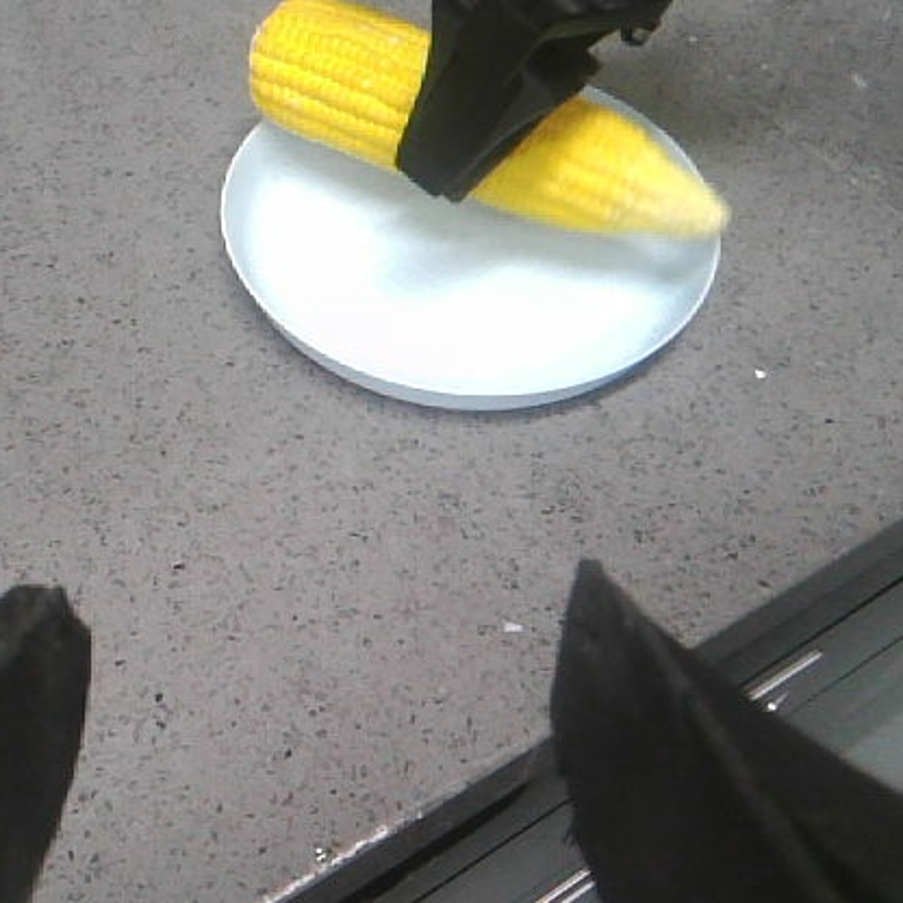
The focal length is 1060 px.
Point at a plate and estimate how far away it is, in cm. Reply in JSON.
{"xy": [439, 304], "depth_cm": 38.1}
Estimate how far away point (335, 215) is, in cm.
40.9
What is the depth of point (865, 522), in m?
0.329
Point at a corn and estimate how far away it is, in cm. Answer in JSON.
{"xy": [337, 66], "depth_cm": 37.9}
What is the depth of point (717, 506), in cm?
33.2
